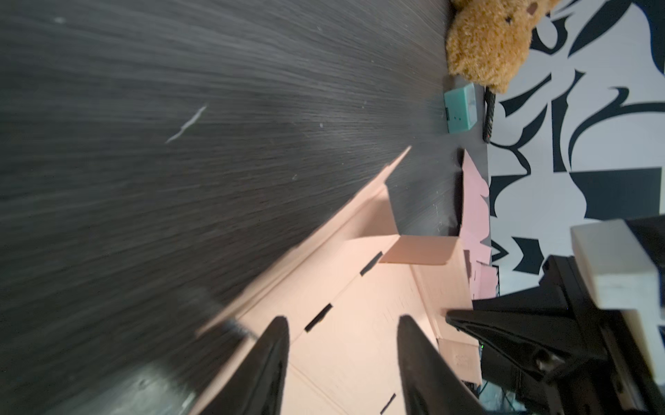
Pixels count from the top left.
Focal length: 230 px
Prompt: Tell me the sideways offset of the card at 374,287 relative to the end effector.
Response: It's 26 millimeters to the right.

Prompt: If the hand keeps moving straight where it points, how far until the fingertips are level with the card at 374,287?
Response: Looks like 66 millimeters.

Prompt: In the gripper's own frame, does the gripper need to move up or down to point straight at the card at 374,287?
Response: It's down in the gripper's frame.

